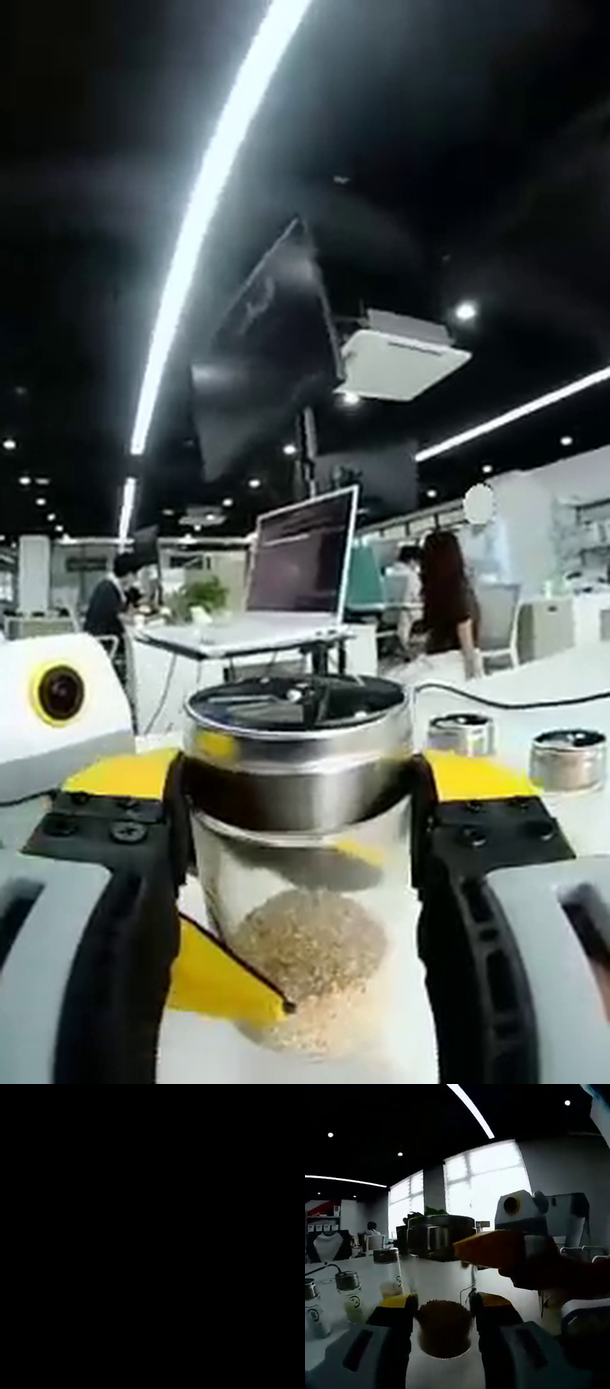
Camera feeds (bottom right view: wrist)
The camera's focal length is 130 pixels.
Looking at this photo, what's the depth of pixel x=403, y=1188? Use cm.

353.6cm

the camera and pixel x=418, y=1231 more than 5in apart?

Nope

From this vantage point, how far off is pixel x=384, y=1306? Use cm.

8.2cm

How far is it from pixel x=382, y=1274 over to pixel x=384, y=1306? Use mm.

155mm

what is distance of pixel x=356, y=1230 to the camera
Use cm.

384.7cm

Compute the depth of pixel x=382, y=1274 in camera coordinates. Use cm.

21.3cm

